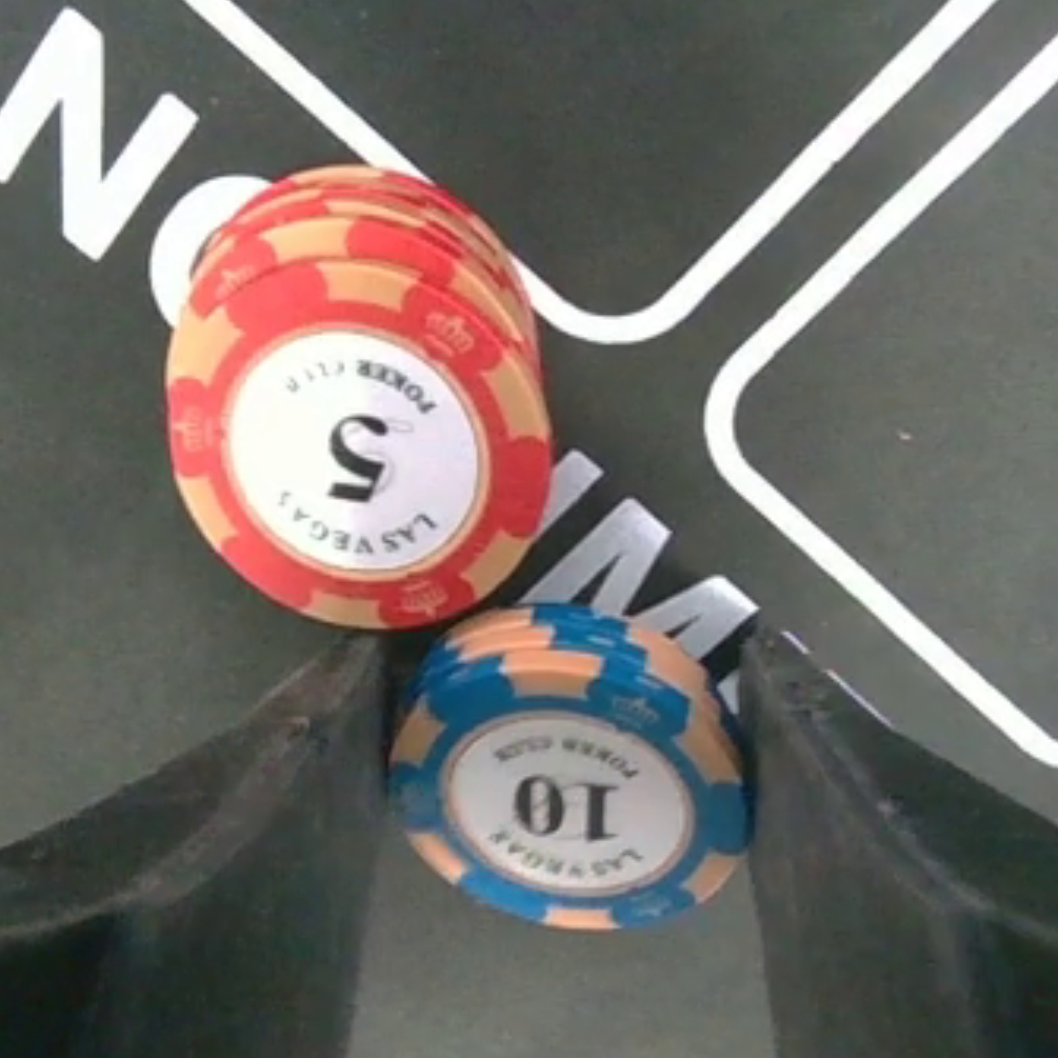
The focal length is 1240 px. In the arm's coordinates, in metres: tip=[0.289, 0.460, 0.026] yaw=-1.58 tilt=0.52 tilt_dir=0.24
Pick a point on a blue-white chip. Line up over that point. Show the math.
Blue-white chip: pixel (570, 794)
Where the gripper would land: (564, 657)
Offset right in the image ≈ 0.004 m
Offset up in the image ≈ -0.007 m
Image right, in the arm's axes = (cos(yaw), sin(yaw)) = (cos(-1.58), sin(-1.58)) = (-0.009, -1.000)
Image up, in the arm's axes = (-sin(yaw), cos(yaw)) = (1.000, -0.009)
Move = offset right * image right + offset up * image up = 0.004 * (-0.009, -1.000) + (-0.007) * (1.000, -0.009) = (-0.007, -0.004) m
Goal = tip + move = (0.289, 0.460) + (-0.007, -0.004) = (0.282, 0.456) m
Length of the move = sqrt((-0.007)^2 + (-0.004)^2) = 0.008 m
Lined up to begin with (within 0.02 m)? 0.008 < 0.02, so yes
